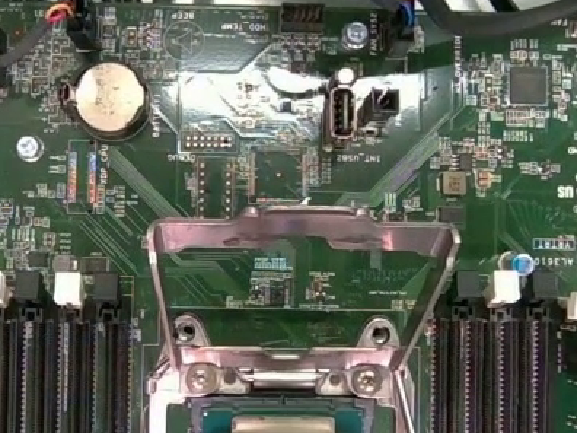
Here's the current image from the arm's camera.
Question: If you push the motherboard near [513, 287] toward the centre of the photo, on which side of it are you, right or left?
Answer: Right.

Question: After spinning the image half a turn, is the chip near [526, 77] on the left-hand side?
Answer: Yes.

